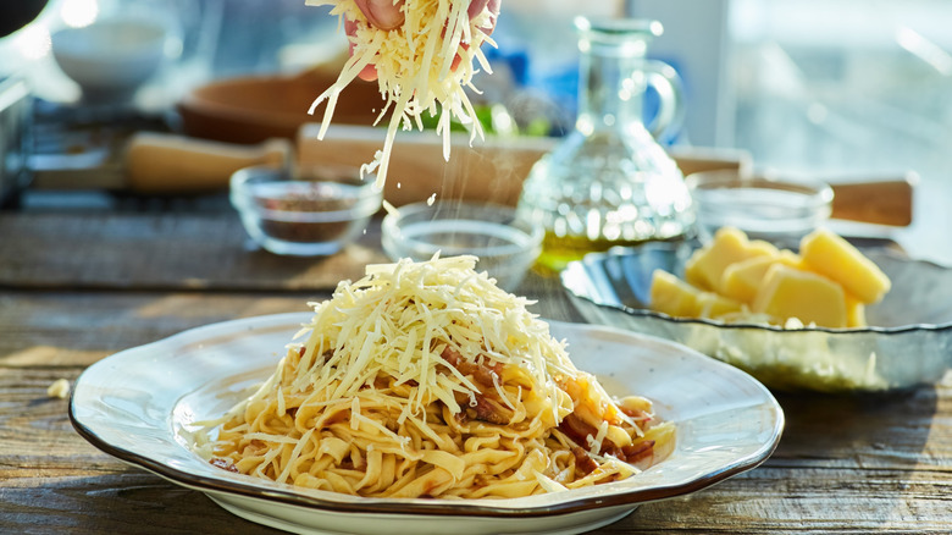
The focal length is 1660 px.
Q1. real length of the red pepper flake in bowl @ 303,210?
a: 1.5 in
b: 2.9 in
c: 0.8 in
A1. b: 2.9 in

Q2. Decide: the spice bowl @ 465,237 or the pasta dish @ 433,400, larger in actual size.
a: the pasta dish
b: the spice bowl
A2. a: the pasta dish

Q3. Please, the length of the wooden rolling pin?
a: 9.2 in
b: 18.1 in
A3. b: 18.1 in

